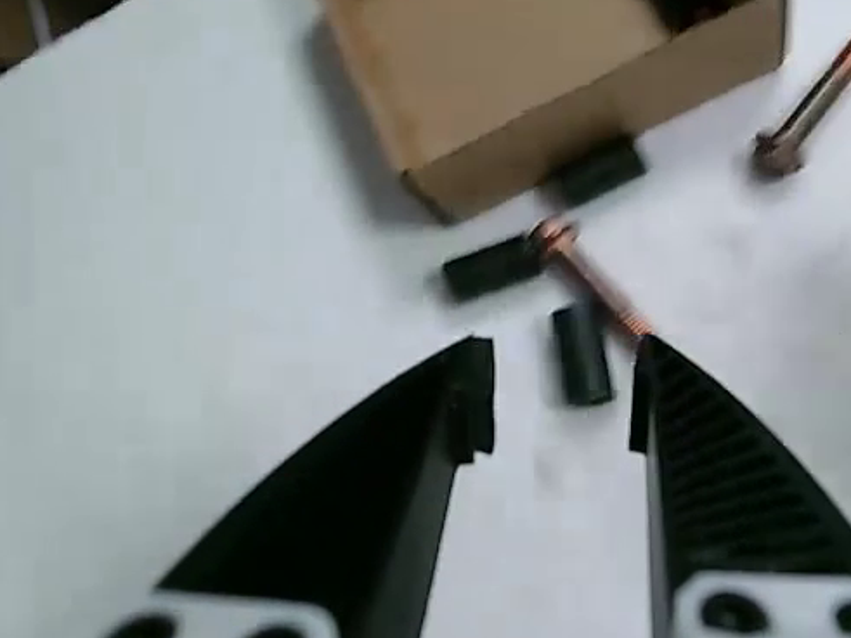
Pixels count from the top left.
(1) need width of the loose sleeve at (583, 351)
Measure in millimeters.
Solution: The estimated width of the loose sleeve at (583, 351) is 17 millimeters.
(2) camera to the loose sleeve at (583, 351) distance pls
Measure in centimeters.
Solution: The range from the camera to the loose sleeve at (583, 351) is 26.5 centimeters.
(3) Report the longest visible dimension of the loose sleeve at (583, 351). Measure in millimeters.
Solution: The maximum extent of the loose sleeve at (583, 351) is roughly 36 millimeters.
